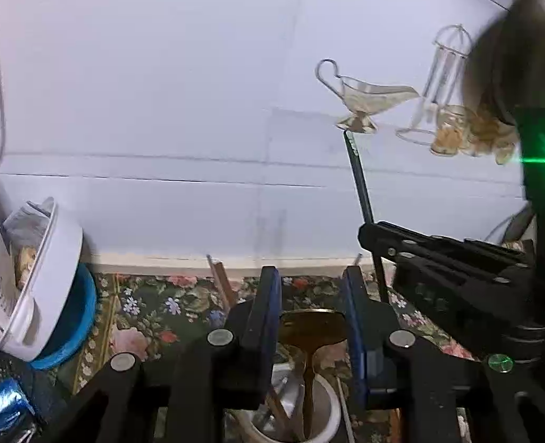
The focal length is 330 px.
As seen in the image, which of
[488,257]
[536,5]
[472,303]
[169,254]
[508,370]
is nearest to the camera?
[508,370]

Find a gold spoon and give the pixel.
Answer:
(312, 328)

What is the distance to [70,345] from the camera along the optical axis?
298 millimetres

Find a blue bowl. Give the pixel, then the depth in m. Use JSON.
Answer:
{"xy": [85, 304], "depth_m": 0.345}

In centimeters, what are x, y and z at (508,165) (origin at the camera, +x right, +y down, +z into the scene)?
(40.0, -9.0, 44.1)

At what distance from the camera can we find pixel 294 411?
0.952 ft

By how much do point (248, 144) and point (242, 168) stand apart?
3.2 cm

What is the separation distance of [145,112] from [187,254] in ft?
0.69

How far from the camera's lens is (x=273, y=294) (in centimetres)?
10.8

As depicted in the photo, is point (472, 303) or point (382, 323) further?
point (472, 303)

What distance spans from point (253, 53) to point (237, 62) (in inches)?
0.71

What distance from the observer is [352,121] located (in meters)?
0.36

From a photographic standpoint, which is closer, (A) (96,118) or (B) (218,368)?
(B) (218,368)

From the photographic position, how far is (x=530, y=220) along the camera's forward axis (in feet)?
1.68

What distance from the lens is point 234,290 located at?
470 mm

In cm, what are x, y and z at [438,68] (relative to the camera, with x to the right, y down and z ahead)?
(19.7, -18.3, 32.2)

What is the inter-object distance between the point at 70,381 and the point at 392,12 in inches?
22.02

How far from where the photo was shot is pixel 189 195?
38.8cm

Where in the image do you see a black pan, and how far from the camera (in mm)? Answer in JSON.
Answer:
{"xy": [539, 50], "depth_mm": 233}

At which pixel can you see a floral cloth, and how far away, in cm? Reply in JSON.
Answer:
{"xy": [153, 314], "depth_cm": 41.5}

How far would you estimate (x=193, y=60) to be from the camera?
0.29 m
